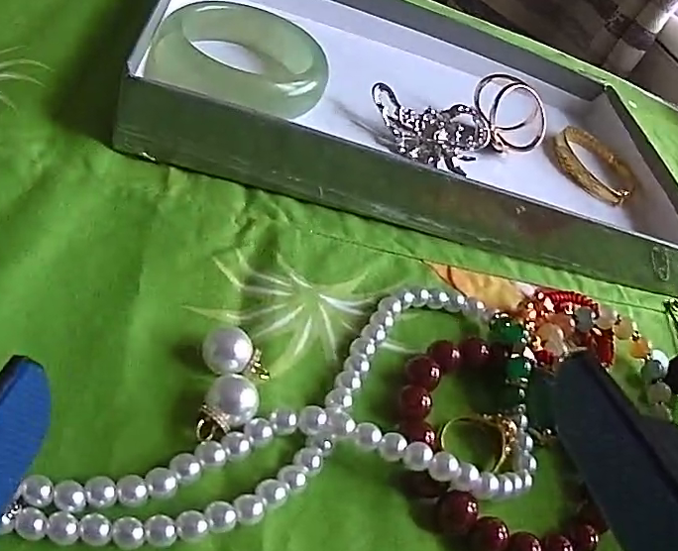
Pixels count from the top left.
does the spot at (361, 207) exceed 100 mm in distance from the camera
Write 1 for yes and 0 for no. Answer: 1
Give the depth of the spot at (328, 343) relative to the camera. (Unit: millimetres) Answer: 188
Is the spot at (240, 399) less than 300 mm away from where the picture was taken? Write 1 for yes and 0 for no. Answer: 1
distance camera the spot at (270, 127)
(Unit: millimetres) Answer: 198
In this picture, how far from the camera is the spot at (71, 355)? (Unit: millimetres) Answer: 149
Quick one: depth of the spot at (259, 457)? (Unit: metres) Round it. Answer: 0.15
